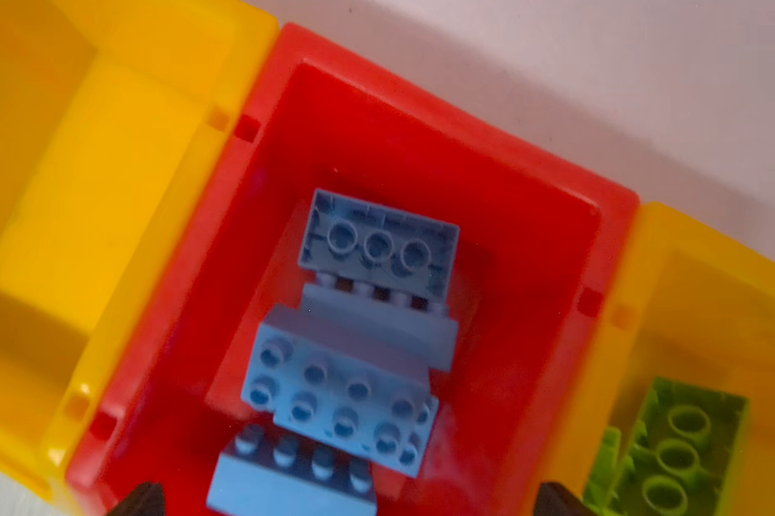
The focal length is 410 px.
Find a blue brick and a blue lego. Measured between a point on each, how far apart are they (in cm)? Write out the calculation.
Blue brick: pixel (344, 389), depth: about 14.7 cm
Blue lego: pixel (283, 483), depth: about 15.4 cm
Offset in the image plane: about 4.2 cm
Depth offset = 15.4 - 14.7 = 0.7 cm
Distance = sqrt(offset in the image plane^2 + depth offset^2) = sqrt(4.2^2 + 0.7^2) = 4.3 cm
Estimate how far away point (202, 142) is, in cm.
12.3
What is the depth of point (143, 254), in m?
0.120
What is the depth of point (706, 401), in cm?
16.7
